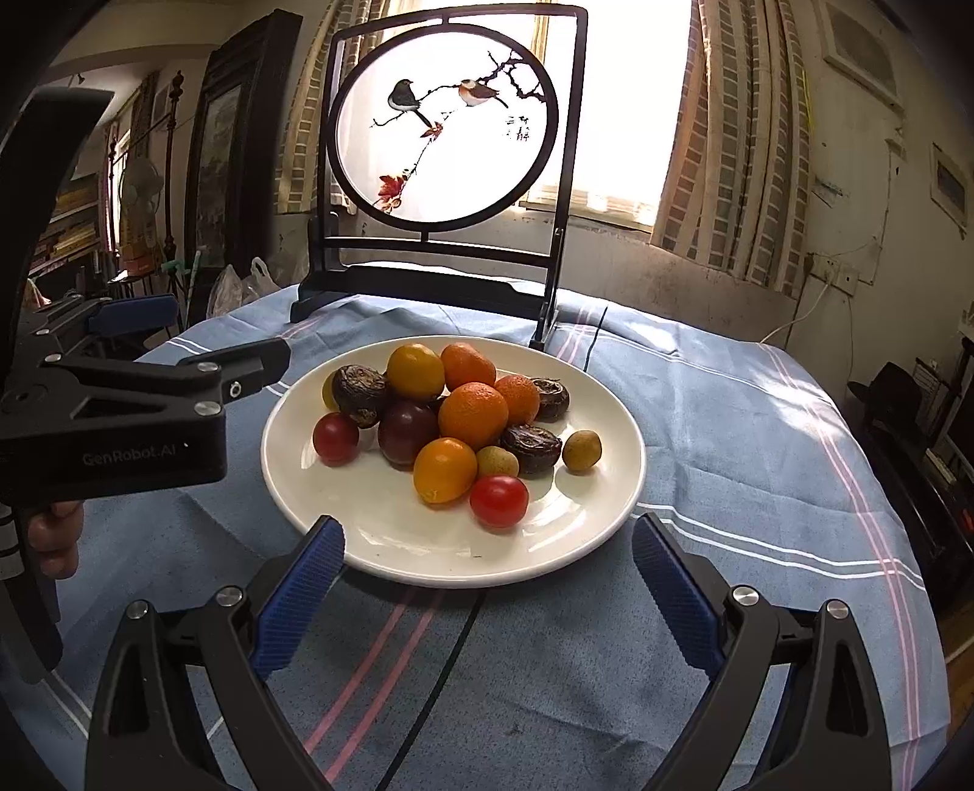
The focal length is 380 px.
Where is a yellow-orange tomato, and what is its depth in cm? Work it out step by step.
Position in the image: (444, 468)
Edges: (444, 438), (444, 502)
Apparent size = 502 - 438 = 64 px
Physical size: about 3.6 cm
Depth = focal length * physical size / apparent size = 380 * 3.6 / 64 = 21.4 cm
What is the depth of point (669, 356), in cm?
46.8
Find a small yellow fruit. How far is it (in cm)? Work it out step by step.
Position in the image: (495, 460)
Edges: (477, 462), (517, 461)
Apparent size = sqrt((517 - 477)^2 + (462 - 461)^2) = 40 px
Physical size: about 2.4 cm
Depth = focal length * physical size / apparent size = 380 * 2.4 / 40 = 22.8 cm
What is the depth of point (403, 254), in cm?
120.7
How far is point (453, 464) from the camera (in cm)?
20.6
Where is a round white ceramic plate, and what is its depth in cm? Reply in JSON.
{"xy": [403, 539], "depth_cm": 19.0}
